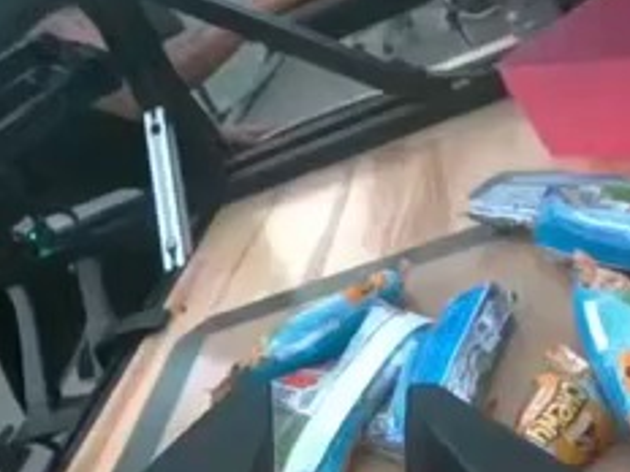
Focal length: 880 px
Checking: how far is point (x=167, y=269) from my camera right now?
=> The camera is 73.4 centimeters from point (x=167, y=269).
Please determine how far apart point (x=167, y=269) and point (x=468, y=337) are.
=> It's about 39.4 centimeters.
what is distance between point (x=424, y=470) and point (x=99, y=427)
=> I'd say 48.4 centimeters.
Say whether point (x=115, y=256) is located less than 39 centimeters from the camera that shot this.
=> no
